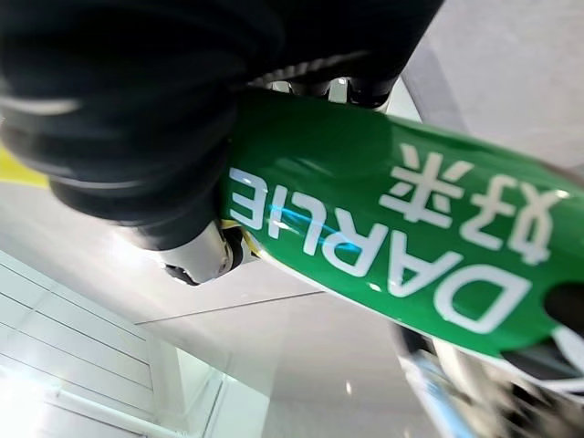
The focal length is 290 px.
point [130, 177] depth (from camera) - 2.4 inches.
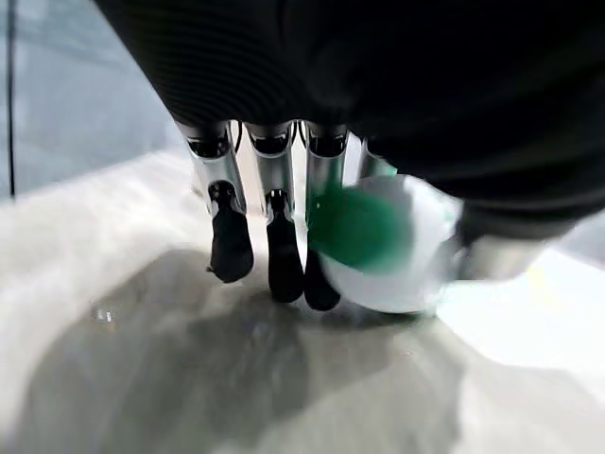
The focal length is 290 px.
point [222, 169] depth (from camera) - 4.1 inches.
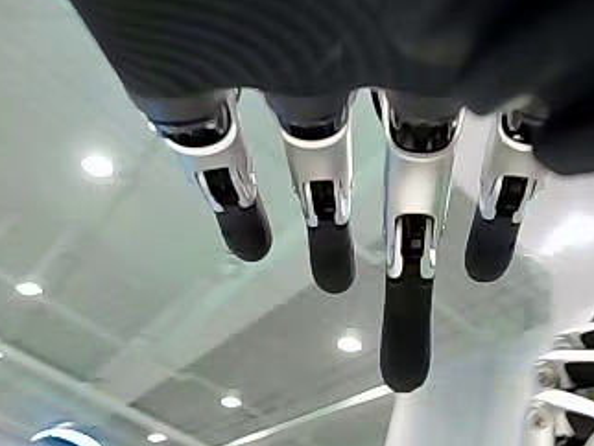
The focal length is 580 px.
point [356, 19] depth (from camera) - 2.7 inches.
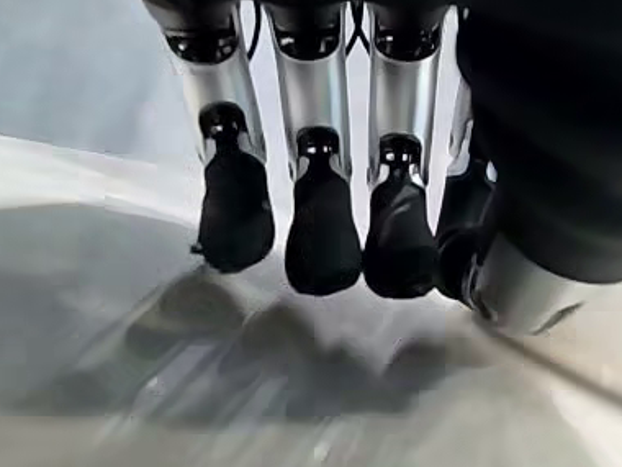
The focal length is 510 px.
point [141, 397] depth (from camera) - 3.6 inches.
